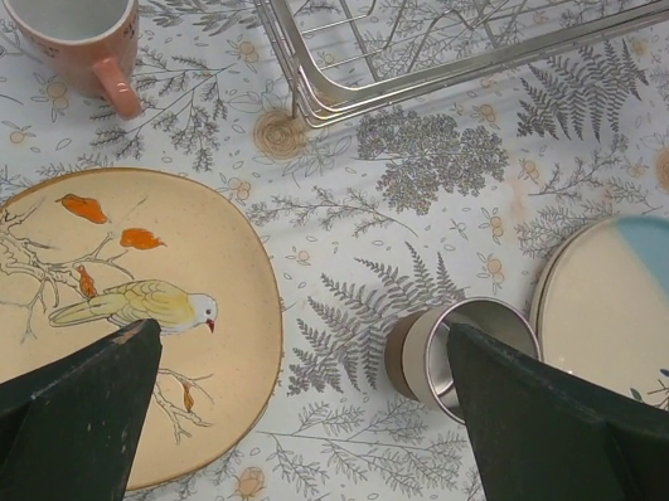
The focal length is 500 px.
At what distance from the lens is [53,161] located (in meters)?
0.326

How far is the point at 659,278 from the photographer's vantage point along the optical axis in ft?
1.392

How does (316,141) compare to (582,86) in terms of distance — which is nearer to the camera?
(316,141)

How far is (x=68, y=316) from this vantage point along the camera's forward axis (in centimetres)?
30.4

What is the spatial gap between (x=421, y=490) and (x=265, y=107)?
306mm

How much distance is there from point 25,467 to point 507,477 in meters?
0.095

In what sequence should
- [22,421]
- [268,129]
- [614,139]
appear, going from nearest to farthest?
[22,421] < [268,129] < [614,139]

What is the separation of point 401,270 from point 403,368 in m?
0.085

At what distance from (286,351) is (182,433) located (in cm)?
8.8

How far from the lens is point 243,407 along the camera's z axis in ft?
1.025

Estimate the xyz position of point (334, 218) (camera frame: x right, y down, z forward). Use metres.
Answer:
(0.000, -0.024, 0.373)

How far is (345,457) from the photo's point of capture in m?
0.346

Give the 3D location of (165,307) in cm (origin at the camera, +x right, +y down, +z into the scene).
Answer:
(-11.2, 3.8, 32.1)

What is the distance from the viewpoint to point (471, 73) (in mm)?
387

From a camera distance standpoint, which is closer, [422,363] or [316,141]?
[422,363]

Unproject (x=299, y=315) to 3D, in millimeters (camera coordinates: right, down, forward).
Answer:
(-26, 47, 354)

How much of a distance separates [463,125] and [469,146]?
1.9cm

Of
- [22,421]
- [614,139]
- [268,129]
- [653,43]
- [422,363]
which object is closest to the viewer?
[22,421]

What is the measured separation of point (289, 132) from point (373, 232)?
98 millimetres

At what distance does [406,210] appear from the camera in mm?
391

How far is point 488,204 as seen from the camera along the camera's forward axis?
41.1 cm

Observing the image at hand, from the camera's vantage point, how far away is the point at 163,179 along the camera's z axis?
1.046 feet

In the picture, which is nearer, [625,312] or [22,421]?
[22,421]
